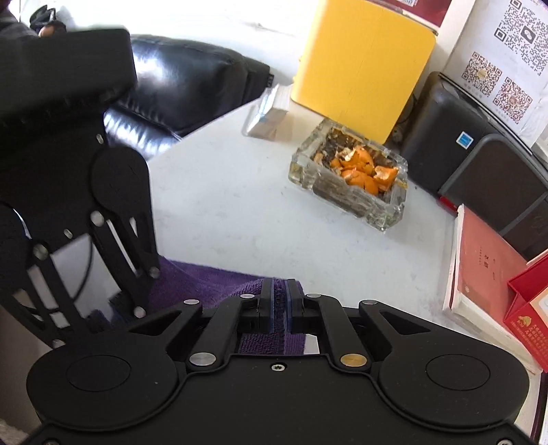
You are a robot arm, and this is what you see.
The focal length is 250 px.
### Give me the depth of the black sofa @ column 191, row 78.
53.1 centimeters

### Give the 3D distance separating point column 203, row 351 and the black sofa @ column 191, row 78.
64.0 centimeters

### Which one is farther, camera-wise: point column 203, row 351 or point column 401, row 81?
point column 401, row 81

